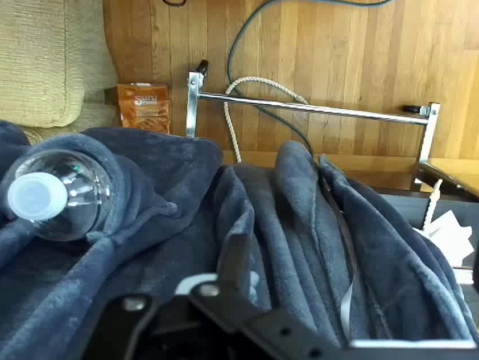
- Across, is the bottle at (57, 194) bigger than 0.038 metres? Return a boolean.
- true
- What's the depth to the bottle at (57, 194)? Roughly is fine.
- 25 centimetres
